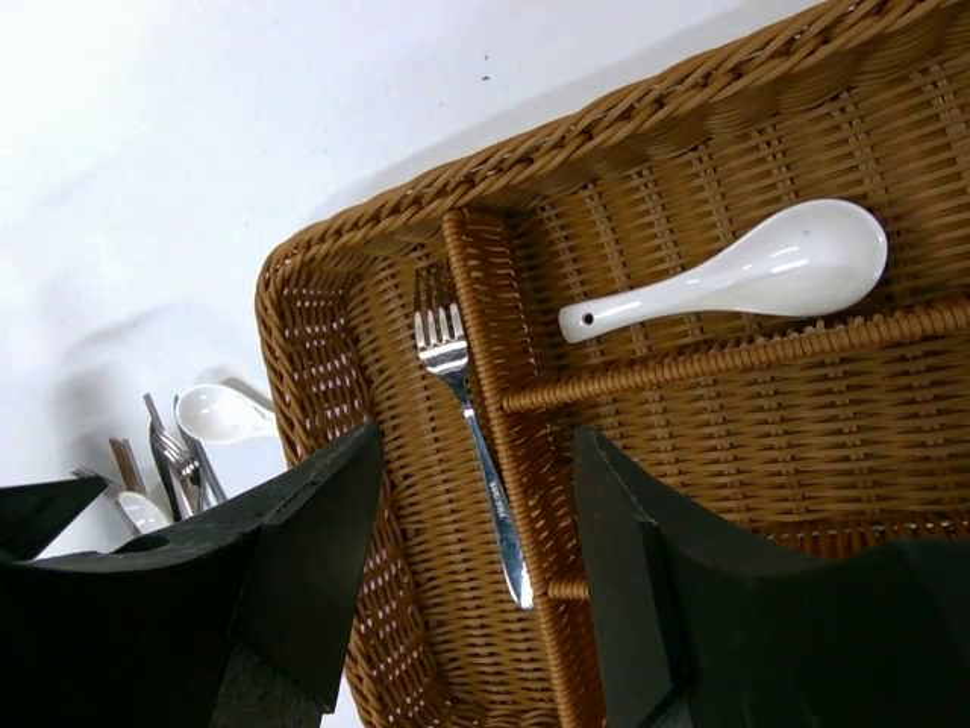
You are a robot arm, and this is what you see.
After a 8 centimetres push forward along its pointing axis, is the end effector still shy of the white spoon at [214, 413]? yes
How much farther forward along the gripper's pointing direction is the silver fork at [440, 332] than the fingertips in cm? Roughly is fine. 12
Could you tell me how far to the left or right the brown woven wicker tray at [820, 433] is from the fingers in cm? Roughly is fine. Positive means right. 14
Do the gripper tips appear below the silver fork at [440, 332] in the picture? yes
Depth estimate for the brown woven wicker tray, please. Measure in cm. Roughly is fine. 25
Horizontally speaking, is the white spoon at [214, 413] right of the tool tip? no
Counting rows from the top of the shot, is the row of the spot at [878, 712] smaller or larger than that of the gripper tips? larger
